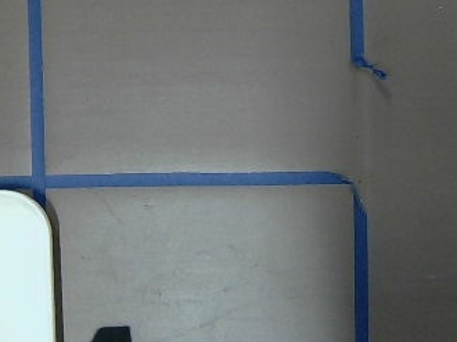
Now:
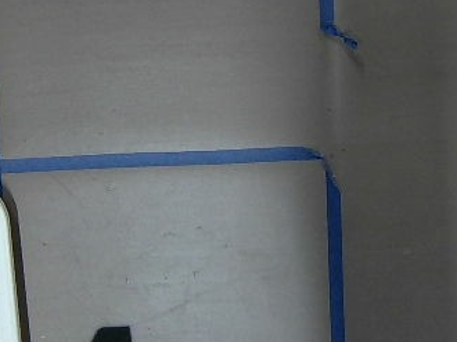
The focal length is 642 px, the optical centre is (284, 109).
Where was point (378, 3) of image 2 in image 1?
[405, 38]
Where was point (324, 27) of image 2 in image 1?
[355, 58]
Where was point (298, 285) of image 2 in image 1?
[323, 306]
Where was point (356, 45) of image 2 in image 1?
[384, 76]
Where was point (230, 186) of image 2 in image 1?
[261, 207]
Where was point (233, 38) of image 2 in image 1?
[269, 67]
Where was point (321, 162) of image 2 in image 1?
[350, 187]
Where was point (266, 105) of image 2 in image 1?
[298, 131]
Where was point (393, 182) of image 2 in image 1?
[417, 207]
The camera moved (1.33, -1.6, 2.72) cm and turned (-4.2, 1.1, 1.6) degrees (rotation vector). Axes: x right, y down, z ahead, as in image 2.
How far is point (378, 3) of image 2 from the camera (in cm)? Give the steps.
Match in image 1: (405, 38)
Lens distortion: small
Corrected for the turn = (405, 38) rotated by (4.2, -1.1, -1.6) degrees = (391, -13)
Parallax in y = -13 - 3 = -16 px
Pixels from centre = -13 - 109 = -122 px
Depth = (focal length · move down - pixels from centre · move ahead) / parallax = (642 · (-1.6) - (-122) · 2.72) / (-16) = (-1027.2 - (-331.84)) / (-16) = -695.36 / (-16) = 43.5 cm
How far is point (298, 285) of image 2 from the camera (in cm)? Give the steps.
Match in image 1: (323, 306)
Lens distortion: small
Corrected for the turn = (323, 306) rotated by (4.2, -1.1, -1.6) degrees = (315, 254)
Parallax in y = 254 - 285 = -31 px
Pixels from centre = 254 - 109 = 145 px
Depth = (focal length · move down - pixels from centre · move ahead) / parallax = (642 · (-1.6) - 145 · 2.72) / (-31) = (-1027.2 - 394.4) / (-31) = -1421.6 / (-31) = 45.9 cm
